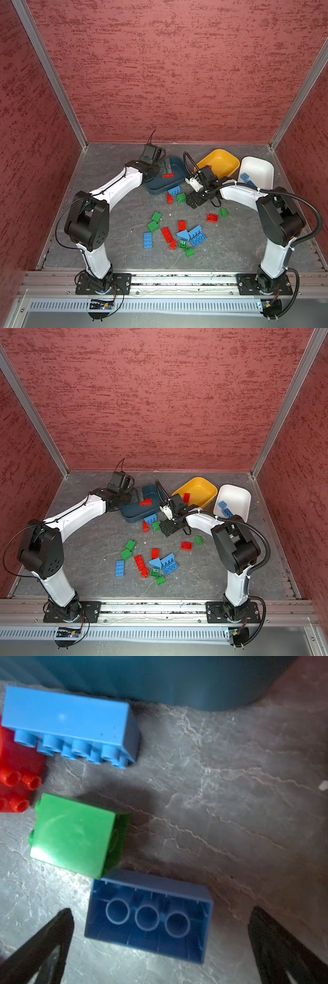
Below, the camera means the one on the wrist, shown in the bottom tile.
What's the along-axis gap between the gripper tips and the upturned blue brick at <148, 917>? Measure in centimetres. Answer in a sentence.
Projected onto the approach axis, the distance from the fingertips to the upturned blue brick at <148, 917> comes to 0.5 centimetres.
